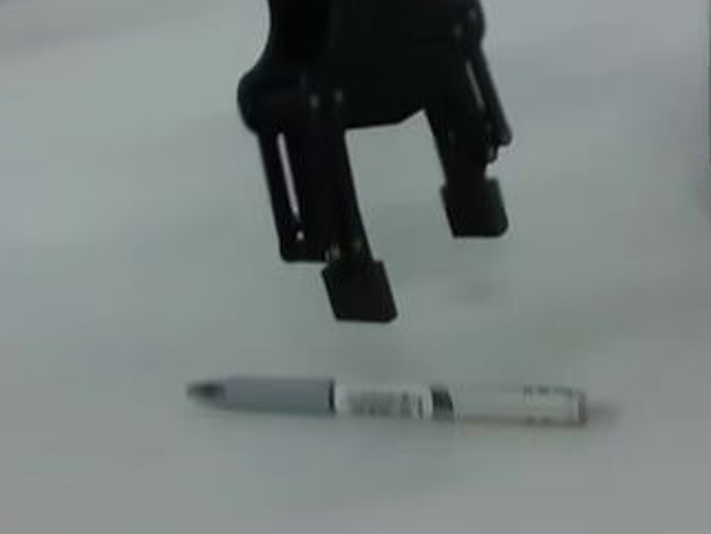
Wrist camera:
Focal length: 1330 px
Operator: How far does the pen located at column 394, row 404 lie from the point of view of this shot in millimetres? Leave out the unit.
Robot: 452
